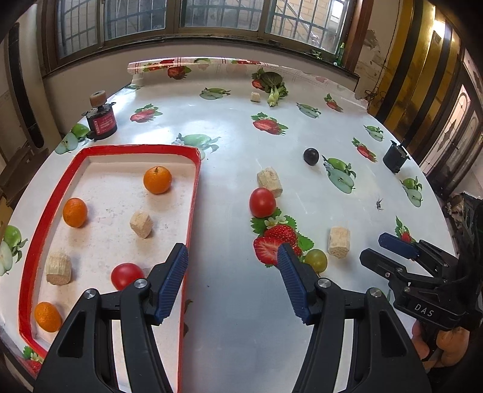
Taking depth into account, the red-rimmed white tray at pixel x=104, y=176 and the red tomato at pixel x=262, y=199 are 226 millimetres apart.
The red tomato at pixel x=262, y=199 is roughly 30 millimetres across.
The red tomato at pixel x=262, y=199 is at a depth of 205 millimetres.
